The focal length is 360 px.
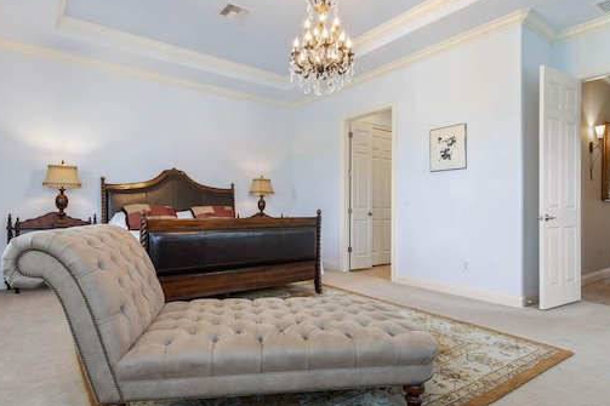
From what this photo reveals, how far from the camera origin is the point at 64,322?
2.89m

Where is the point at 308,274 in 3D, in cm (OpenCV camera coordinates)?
(3, 86, 428)

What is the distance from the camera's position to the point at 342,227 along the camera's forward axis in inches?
228

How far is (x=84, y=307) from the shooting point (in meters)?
1.35

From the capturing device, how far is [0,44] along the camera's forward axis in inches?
156

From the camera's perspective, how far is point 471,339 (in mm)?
2761

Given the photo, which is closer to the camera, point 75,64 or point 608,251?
point 75,64

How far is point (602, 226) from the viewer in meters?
5.62

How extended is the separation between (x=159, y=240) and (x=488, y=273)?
343 centimetres

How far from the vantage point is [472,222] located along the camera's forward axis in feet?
13.8

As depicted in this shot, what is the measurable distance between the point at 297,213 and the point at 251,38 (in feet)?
10.6

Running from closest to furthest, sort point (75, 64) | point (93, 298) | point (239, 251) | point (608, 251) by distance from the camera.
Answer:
point (93, 298) → point (239, 251) → point (75, 64) → point (608, 251)

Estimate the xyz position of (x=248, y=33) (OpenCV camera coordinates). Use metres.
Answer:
(-0.71, -2.08, 4.33)

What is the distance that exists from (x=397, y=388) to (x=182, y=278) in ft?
6.90

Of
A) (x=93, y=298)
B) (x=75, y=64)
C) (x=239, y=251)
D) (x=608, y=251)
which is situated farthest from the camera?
(x=608, y=251)

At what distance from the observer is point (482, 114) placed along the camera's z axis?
4134 millimetres

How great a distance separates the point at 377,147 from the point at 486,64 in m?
2.57

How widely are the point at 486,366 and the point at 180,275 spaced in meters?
2.50

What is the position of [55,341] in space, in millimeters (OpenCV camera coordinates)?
(-1847, 1022, 2477)

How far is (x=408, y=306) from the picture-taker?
12.2 feet

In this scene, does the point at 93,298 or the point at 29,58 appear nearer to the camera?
the point at 93,298

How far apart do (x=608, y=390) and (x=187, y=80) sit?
5612 millimetres

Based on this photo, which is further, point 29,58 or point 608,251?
point 608,251
